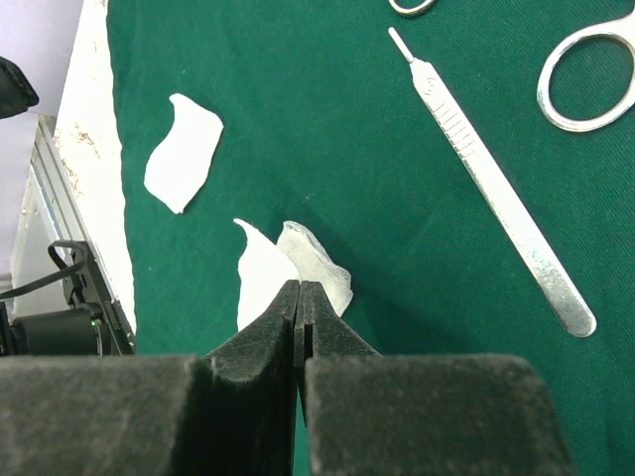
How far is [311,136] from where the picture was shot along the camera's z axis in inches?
7.07

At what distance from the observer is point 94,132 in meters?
0.359

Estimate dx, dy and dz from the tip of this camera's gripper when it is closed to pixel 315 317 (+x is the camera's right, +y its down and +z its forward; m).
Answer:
(0.006, 0.002, -0.047)

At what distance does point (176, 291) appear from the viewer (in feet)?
0.846

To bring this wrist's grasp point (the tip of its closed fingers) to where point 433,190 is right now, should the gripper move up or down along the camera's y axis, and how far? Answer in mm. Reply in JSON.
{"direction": "up", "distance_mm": 36}

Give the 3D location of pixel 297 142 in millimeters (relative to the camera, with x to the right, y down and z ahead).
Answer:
(-11, -46, 185)

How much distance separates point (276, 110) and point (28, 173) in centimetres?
47.6

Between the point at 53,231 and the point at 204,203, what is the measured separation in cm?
32.3

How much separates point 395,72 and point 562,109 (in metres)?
0.061

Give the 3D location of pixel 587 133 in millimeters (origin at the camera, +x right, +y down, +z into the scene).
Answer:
(77, -31, 111)

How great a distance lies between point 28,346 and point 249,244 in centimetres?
23.3

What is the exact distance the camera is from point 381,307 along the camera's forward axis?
0.519 feet

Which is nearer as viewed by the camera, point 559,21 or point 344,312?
point 559,21

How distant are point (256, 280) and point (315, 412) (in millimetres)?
160

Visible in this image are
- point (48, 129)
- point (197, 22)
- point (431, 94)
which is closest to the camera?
point (431, 94)

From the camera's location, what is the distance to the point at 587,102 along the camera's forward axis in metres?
0.111

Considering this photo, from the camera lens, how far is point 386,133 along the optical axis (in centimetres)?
15.4

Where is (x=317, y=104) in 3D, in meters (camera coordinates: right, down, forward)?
(-0.001, -0.061, 0.177)

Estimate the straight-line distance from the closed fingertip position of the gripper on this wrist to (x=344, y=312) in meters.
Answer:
0.031

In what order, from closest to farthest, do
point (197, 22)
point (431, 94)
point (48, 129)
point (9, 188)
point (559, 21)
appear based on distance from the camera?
1. point (559, 21)
2. point (431, 94)
3. point (197, 22)
4. point (48, 129)
5. point (9, 188)

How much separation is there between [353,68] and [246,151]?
7.5 cm

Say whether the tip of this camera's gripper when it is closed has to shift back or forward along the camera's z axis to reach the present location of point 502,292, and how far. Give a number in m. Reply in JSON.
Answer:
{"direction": "back", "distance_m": 0.021}

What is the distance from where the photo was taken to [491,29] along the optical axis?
0.417 ft

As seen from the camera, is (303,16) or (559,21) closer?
(559,21)

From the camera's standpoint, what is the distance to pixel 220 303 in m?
0.227

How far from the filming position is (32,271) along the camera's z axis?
1.700 feet

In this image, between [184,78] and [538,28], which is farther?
[184,78]
